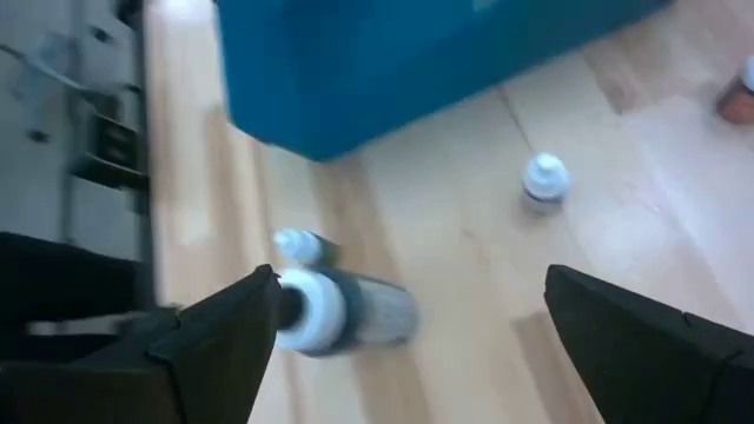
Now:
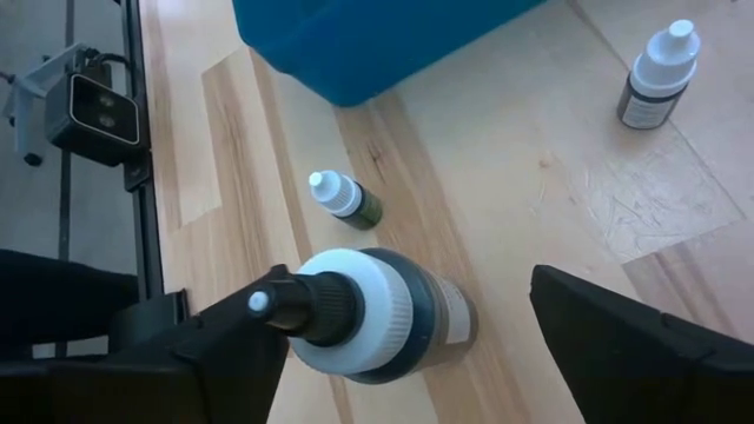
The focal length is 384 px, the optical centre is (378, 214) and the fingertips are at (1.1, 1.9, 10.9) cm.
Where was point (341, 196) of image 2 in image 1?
[304, 250]
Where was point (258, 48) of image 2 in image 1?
[242, 131]
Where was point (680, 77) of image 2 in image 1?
[553, 190]
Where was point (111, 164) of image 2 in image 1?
[115, 186]
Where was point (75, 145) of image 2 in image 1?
[92, 174]
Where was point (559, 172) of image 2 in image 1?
[477, 240]
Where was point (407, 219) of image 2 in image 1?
[360, 262]
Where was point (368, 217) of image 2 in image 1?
[326, 263]
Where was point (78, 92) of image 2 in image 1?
[96, 131]
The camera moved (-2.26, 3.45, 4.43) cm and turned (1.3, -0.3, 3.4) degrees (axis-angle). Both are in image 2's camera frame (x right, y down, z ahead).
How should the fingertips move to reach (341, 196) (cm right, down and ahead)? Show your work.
In image 1: (304, 250)
Lens distortion: small
With the camera's turn undone = (304, 250) rotated by (-1.3, 0.3, -3.4) degrees = (308, 263)
Disparity in y = 263 - 196 = 67 px
Pixels from centre = 263 - 214 = 49 px
Depth = (focal length * move down - pixels from centre * move ahead) / disparity = (384 * 3.45 - 49 * 4.43) / 67 = (1324.8 - 217.07) / 67 = 1107.73 / 67 = 16.5 cm
Right of the camera = (x - centre x) * depth / focal length = (341 - 378) * 16.5 / 384 = -1.6 cm
Down from the camera = (y - centre y) * depth / focal length = (196 - 214) * 16.5 / 384 = -0.8 cm
Offset = (right, down, depth) - fingertips = (-1.6, -0.8, 16.5) - (1.1, 1.9, 10.9) = (-2.7, -2.7, 5.6) cm
If I closed now, would that point be between the fingertips? no
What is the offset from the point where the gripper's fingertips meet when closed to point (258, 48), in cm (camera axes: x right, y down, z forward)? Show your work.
In image 1: (242, 131)
Lens distortion: small
With the camera's turn undone = (242, 131) rotated by (-1.3, 0.3, -3.4) degrees = (240, 148)
Disparity in y = 148 - 48 = 100 px
Pixels from centre = 148 - 214 = -66 px
Depth = (focal length * move down - pixels from centre * move ahead) / disparity = (384 * 3.45 - (-66) * 4.43) / 100 = (1324.8 - (-292.38)) / 100 = 1617.18 / 100 = 16.2 cm
Right of the camera = (x - centre x) * depth / focal length = (258 - 378) * 16.2 / 384 = -5.1 cm
Down from the camera = (y - centre y) * depth / focal length = (48 - 214) * 16.2 / 384 = -7.0 cm
Offset = (right, down, depth) - fingertips = (-5.1, -7.0, 16.2) - (1.1, 1.9, 10.9) = (-6.2, -8.9, 5.3) cm
If I closed now, would that point be between the fingertips? no
